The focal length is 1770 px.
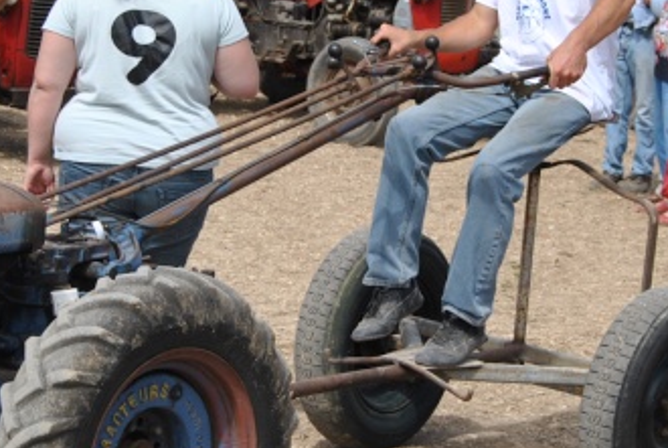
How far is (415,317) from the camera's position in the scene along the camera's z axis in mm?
6114

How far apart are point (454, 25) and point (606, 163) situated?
640cm

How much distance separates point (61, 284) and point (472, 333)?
1.61 meters

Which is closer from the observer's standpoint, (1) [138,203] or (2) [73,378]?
(2) [73,378]

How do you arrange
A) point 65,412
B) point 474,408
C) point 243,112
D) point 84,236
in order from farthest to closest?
point 243,112, point 474,408, point 84,236, point 65,412

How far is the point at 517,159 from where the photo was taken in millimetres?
5520

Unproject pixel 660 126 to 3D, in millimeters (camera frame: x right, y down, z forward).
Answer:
(2100, -625, 11373)

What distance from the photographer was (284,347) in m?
7.53

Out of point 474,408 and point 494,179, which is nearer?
point 494,179

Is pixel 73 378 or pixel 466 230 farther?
pixel 466 230

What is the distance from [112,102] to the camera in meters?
5.26

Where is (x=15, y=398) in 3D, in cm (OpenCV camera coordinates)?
(-74, 40, 408)

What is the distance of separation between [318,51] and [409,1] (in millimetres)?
931

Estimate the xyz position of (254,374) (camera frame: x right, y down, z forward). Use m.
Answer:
(-0.21, 0.38, 4.54)

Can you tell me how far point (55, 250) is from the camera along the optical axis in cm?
457

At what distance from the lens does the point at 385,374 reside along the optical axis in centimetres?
563

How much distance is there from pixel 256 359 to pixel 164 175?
730 mm

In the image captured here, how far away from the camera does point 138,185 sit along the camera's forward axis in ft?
16.2

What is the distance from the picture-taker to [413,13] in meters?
15.1

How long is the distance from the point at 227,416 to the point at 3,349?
0.61 meters

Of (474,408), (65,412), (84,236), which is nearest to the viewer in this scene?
(65,412)

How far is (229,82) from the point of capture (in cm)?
539

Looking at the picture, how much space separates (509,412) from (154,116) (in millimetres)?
2394
